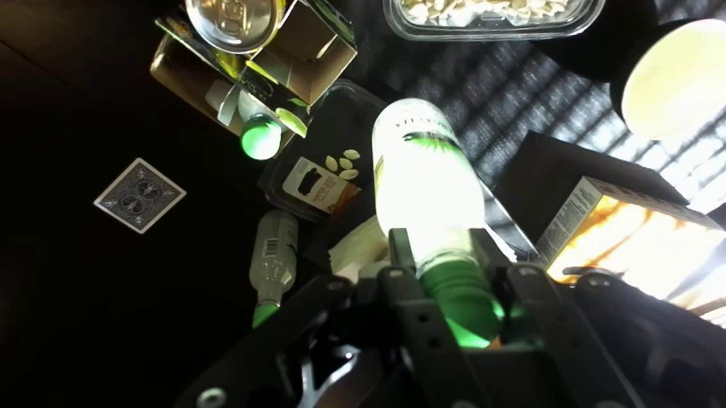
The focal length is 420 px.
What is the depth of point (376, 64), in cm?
42.9
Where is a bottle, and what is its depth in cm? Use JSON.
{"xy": [273, 264], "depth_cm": 44.5}
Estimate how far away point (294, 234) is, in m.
0.505
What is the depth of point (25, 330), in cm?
59.6
